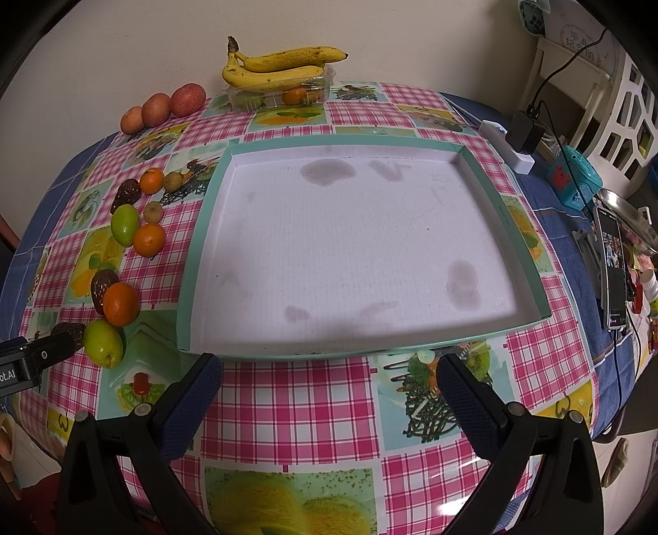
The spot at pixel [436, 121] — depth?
322 millimetres.
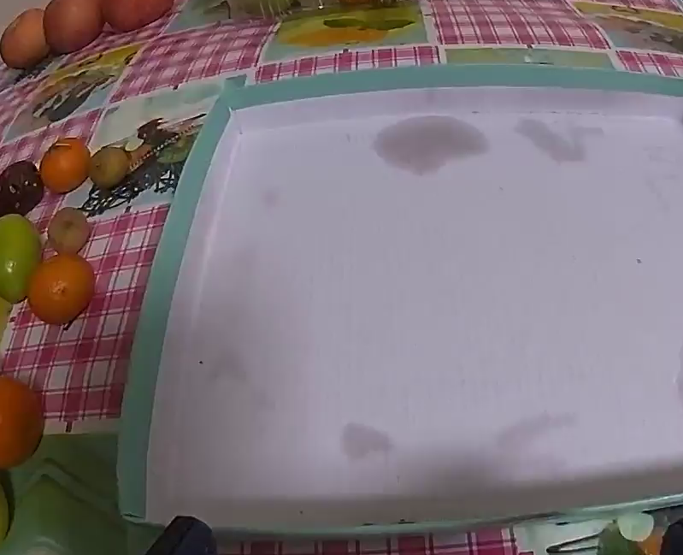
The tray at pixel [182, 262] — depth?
230 millimetres.
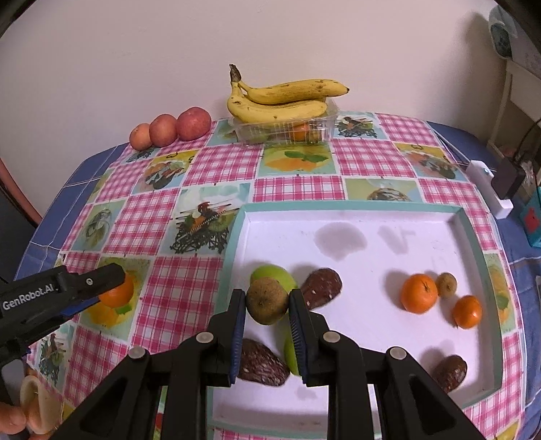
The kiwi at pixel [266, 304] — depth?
109 millimetres.
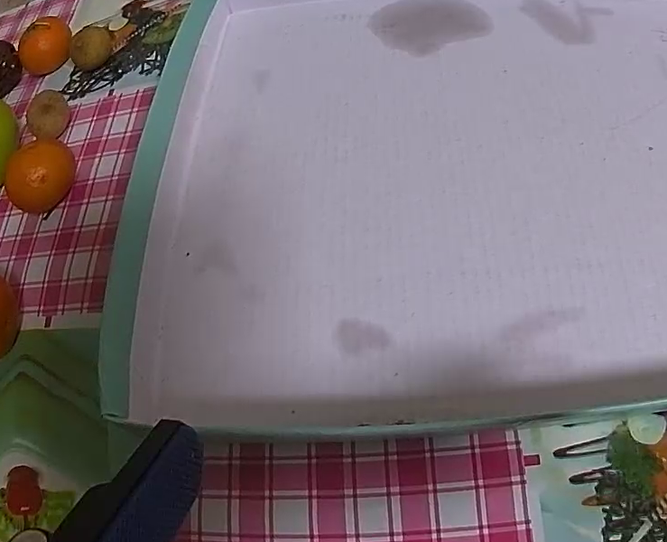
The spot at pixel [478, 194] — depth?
204 millimetres.
